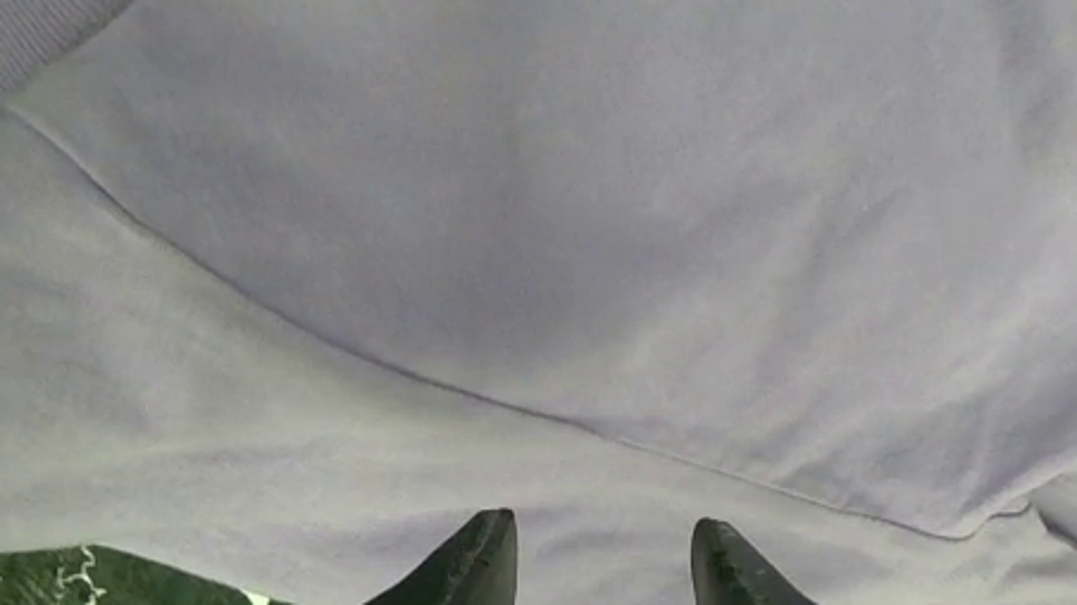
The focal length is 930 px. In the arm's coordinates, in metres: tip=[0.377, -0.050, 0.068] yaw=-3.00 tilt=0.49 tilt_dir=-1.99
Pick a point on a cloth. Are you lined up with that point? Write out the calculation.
Cloth: at (889, 208)
Spot straight below the gripper: (548, 423)
Gap right in the image ≈ 0.078 m
Gap up in the image ≈ 0.036 m
Image right, in the arm's axes = (cos(yaw), sin(yaw)) = (cos(-3.00), sin(-3.00)) = (-0.990, -0.141)
Image up, in the arm's axes = (-sin(yaw), cos(yaw)) = (0.141, -0.990)
Move = gap right · image right + gap up · image up = 0.078 · (-0.990, -0.141) + 0.036 · (0.141, -0.990) = (-0.072, -0.047) m
Goal = tip + move = (0.377, -0.050) + (-0.072, -0.047) = (0.305, -0.097) m
Length of the move = √((-0.072)² + (-0.047)²) = 0.086 m
Lined up (within 0.02 m)? 0.086 ≥ 0.02, so no
